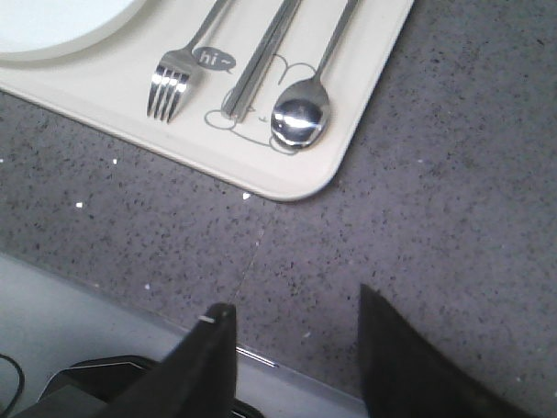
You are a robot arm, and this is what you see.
Operator: Which direction, left or right, would the thin shiny utensil handle at (x=341, y=25) need to go to end up on the other side of the fork at (x=178, y=63) as seen by the camera?
A. left
B. right
Robot: A. left
Operator: Which way should the fork at (x=178, y=63) slide to reach the farther side edge of the photo, left or right?
A. left
B. right
Robot: B. right
